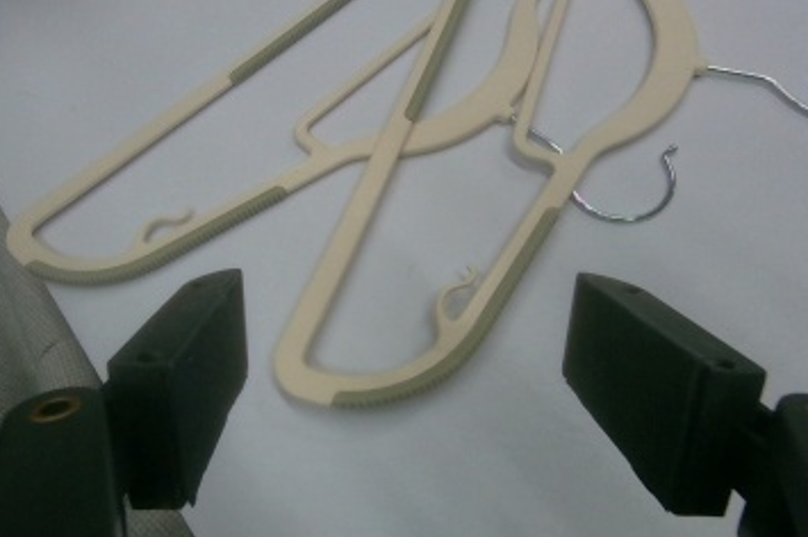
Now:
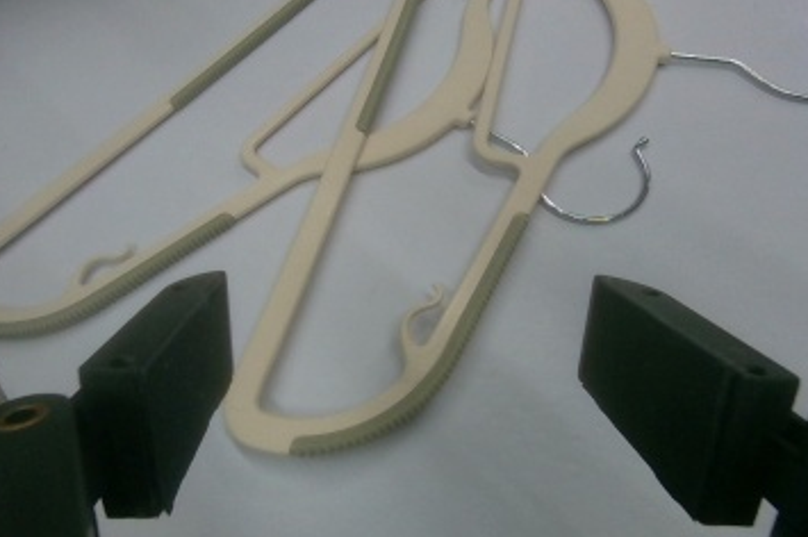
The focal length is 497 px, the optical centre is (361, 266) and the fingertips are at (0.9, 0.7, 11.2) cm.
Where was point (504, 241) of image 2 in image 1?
[534, 233]
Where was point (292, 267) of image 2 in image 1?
[339, 240]
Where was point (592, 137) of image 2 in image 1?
[625, 141]
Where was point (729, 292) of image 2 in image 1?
[738, 294]
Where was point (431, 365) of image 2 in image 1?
[461, 338]
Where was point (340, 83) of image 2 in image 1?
[390, 70]
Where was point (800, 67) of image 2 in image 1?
out of view
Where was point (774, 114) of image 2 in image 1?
[800, 132]
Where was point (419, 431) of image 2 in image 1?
[446, 395]
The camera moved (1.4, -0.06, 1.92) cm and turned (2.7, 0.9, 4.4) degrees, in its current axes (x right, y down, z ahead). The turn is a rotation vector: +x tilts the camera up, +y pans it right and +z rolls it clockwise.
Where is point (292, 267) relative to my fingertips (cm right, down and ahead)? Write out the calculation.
Same point in image 1: (339, 240)
Lens distortion: small
Without the rotation = (339, 240) rotated by (-2.7, -0.9, -4.4) degrees = (330, 265)
Parallax in x = 330 - 292 = 38 px
Pixels from centre = 330 - 361 = -31 px
Depth = (focal length × move right - pixels from centre × move ahead) / parallax = (497 × 1.4 - (-31) × 1.92) / 38 = (695.8 - (-59.52)) / 38 = 755.32 / 38 = 19.9 cm
Right of the camera = (x - centre x) × depth / focal length = (292 - 361) × 19.9 / 497 = -2.8 cm
Down from the camera = (y - centre y) × depth / focal length = (267 - 266) × 19.9 / 497 = 0.0 cm
From the fingertips = (right, down, depth) - fingertips = (-2.8, 0.0, 19.9) - (0.9, 0.7, 11.2) = (-3.7, -0.7, 8.7) cm
Between the fingers? no
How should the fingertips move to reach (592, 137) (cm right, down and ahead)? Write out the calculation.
Same point in image 1: (625, 141)
Lens distortion: small
Without the rotation = (625, 141) rotated by (-2.7, -0.9, -4.4) degrees = (603, 147)
Parallax in x = 603 - 592 = 11 px
Pixels from centre = 603 - 361 = 242 px
Depth = (focal length × move right - pixels from centre × move ahead) / parallax = (497 × 1.4 - 242 × 1.92) / 11 = (695.8 - 464.64) / 11 = 231.16 / 11 = 21.0 cm
Right of the camera = (x - centre x) × depth / focal length = (592 - 361) × 21.0 / 497 = 9.8 cm
Down from the camera = (y - centre y) × depth / focal length = (137 - 266) × 21.0 / 497 = -5.5 cm
From the fingertips = (right, down, depth) - fingertips = (9.8, -5.5, 21.0) - (0.9, 0.7, 11.2) = (8.9, -6.2, 9.8) cm
Between the fingers? no
